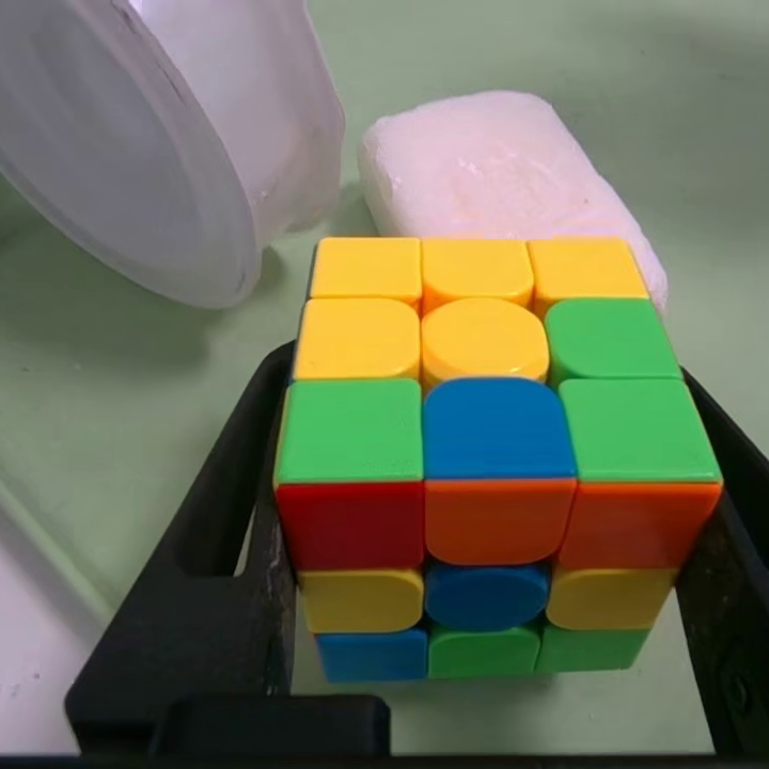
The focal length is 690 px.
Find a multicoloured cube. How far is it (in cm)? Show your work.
Pixel: (498, 468)
Endpoints: (277, 459), (715, 459)
Size in the image = 715 − 277 = 438 px
Actual size ≈ 5.8 cm
Depth = focal length × actual size ÷ size in the image = 690 × 5.8 ÷ 438 = 9.1 cm
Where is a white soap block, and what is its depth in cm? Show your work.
Pixel: (474, 163)
Endpoints: (363, 139), (628, 210)
Size in the image = √((628 − 363)² + (210 − 139)²) = 274 px
Actual size ≈ 7.4 cm
Depth = focal length × actual size ÷ size in the image = 690 × 7.4 ÷ 274 = 18.6 cm
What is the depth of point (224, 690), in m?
0.07
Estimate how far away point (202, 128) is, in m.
0.12
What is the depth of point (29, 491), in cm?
15.9
